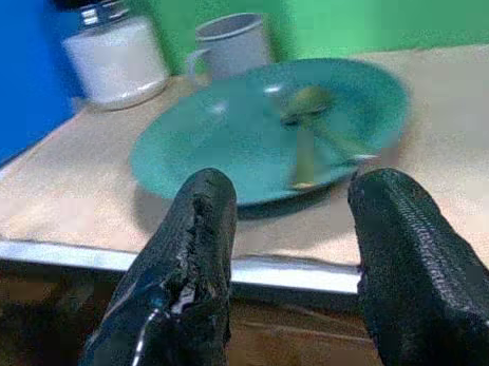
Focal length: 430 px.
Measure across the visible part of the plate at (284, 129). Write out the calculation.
Real span ≈ 22.3 cm
Opposite edges: (134, 175), (405, 93)
Span in pixels = √((405 − 134)² + (175 − 93)²) = 283 px
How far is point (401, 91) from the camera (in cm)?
33.9
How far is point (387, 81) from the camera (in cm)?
36.1
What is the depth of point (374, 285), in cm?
8.3
